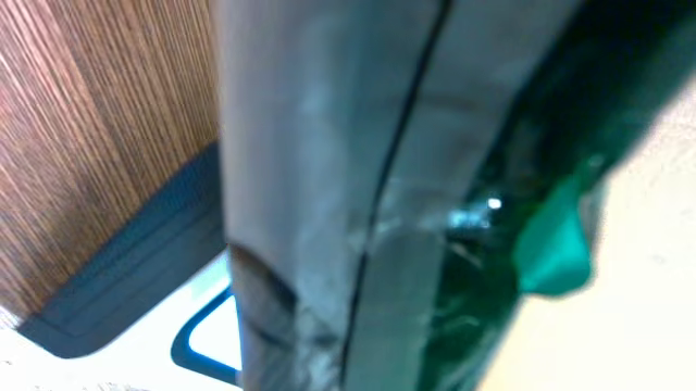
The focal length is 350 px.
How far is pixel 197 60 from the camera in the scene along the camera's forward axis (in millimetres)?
159

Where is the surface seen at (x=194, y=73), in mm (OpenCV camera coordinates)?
(-68, -55, 160)

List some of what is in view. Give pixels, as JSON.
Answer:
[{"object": "green packet", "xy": [555, 235]}]

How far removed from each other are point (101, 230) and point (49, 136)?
42 mm

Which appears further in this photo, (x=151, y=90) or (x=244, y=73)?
(x=244, y=73)

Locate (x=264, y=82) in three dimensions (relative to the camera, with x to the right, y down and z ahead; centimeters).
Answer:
(-3.9, -5.5, 17.3)

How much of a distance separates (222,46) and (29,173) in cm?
9.2

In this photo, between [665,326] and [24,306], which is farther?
[665,326]

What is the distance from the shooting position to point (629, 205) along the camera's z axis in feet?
0.652

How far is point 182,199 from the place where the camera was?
16.2cm

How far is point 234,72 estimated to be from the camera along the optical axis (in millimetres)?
169

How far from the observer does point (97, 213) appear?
142 millimetres

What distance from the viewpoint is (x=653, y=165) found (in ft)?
0.609

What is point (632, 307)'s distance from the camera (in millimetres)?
222

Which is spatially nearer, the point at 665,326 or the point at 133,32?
the point at 133,32

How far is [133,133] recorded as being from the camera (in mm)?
145

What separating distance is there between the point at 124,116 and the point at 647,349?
12.92 inches

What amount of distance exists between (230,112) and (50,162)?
7.3cm
